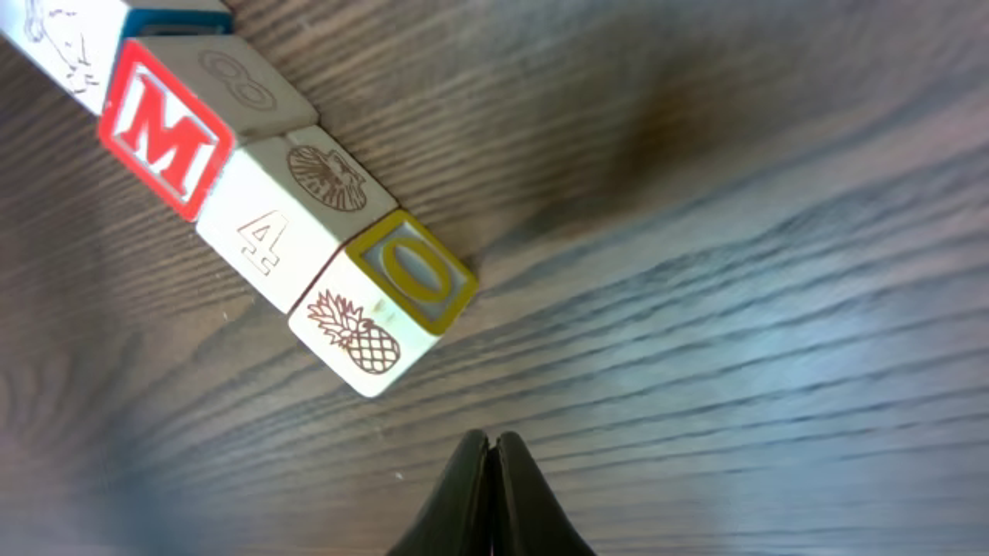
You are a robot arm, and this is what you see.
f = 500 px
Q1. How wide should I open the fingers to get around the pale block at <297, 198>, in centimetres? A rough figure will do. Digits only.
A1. 4

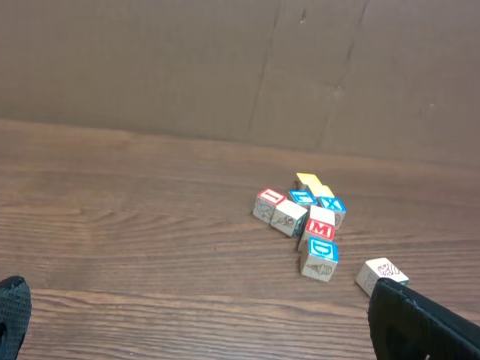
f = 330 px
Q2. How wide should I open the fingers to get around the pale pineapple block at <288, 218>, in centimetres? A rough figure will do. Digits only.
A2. 4

